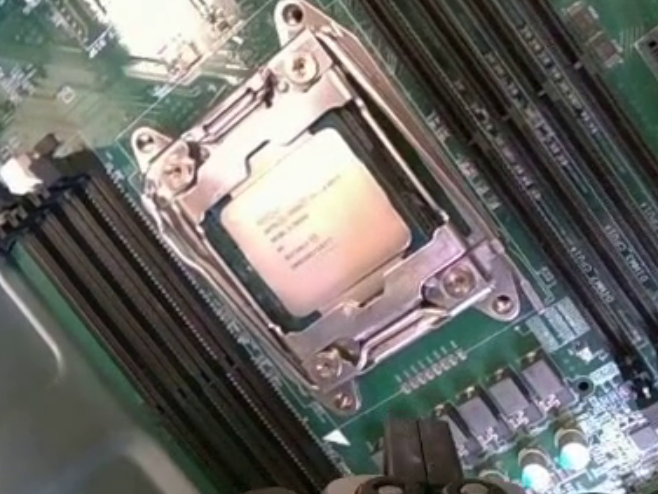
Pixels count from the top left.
What depth would a depth sensor at the camera report for the spot at pixel (335, 363)? (Unit: cm) Leave out the unit.

20

distance from camera to the cpu located at (316, 224)? (Unit: cm) Leave out the unit.

19

So is the spot at pixel (150, 224) further from the camera than 39 cm, would you say? Yes or no?

No.

Checking: how far is the spot at pixel (150, 224) from the cpu located at (316, 224)? (Unit: cm) Leave out the unit.

5

I'm trying to figure out if the spot at pixel (217, 356) or the spot at pixel (465, 130) is closer to the camera. Which?

spot at pixel (465, 130)

Can you tell how far the spot at pixel (140, 325) is from the camera? (Unit: cm) Leave out the unit.

21

Camera distance of the spot at pixel (227, 164)? (Unit: cm) Leave out the unit.

19

I'm wondering how far the spot at pixel (217, 356) is from the spot at pixel (524, 274). (Unit: cm) Leave out the unit.

9

